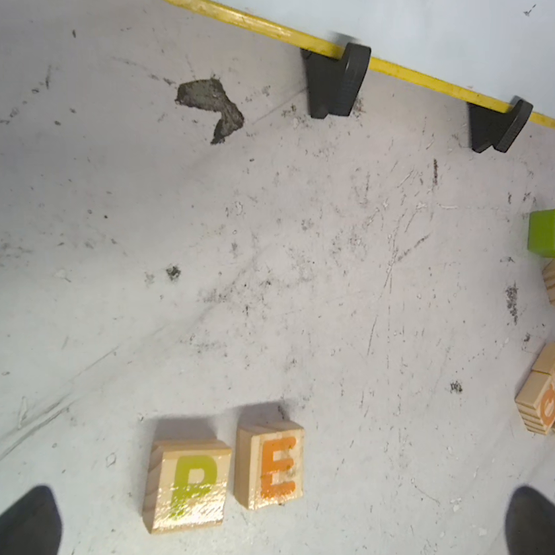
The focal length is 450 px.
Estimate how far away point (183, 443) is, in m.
0.19
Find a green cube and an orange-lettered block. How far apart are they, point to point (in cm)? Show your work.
Green cube: at (552, 226), depth ≈ 33.3 cm
Orange-lettered block: at (538, 400), depth ≈ 32.2 cm
Gap in the image plane ≈ 11.9 cm
Depth gap = 33.3 − 32.2 = 1.1 cm
Distance = √(gap in the image plane² + depth gap²) = √(11.9² + 1.1²) = 12.0 cm
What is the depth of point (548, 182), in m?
0.36
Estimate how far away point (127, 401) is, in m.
0.18
